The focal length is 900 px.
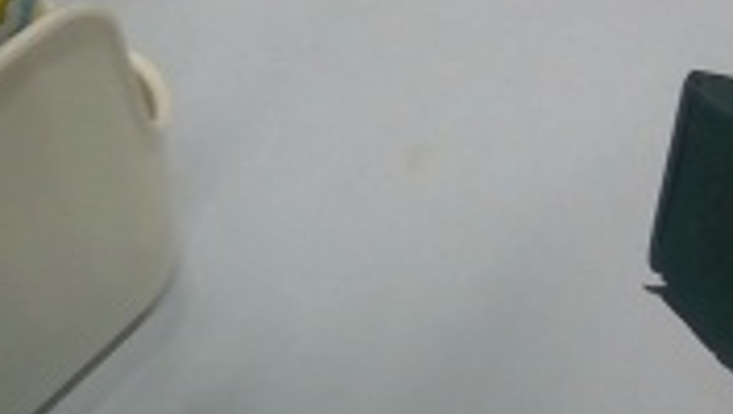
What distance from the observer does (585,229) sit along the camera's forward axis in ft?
0.72

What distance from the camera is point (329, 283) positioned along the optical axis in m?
0.21

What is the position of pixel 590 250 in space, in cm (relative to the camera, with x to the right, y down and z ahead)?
(5.0, 1.0, 21.4)

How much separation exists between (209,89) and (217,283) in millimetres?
68

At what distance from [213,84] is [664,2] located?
0.447 feet

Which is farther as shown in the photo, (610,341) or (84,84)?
(610,341)

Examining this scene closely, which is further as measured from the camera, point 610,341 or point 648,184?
point 648,184

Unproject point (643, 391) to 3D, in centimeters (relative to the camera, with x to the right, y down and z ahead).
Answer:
(5.5, 3.7, 19.1)

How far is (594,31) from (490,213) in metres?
0.08

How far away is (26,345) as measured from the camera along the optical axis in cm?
16.1

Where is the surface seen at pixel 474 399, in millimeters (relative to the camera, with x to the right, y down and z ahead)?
(21, 39, 188)

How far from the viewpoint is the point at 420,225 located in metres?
0.22

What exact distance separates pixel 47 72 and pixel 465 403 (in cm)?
10.7

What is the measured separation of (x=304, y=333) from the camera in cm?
19.8

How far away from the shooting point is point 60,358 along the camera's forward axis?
173 millimetres

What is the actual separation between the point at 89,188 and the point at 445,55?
13.5cm

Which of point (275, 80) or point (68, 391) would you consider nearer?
point (68, 391)

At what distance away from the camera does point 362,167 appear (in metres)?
0.23

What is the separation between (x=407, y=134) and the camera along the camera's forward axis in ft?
0.78

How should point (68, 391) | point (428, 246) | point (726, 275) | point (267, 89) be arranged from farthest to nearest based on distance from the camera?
point (267, 89) → point (428, 246) → point (68, 391) → point (726, 275)

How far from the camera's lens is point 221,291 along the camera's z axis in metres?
0.20

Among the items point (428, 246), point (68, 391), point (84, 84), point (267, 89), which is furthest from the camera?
point (267, 89)

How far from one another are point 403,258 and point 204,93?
7.8 centimetres
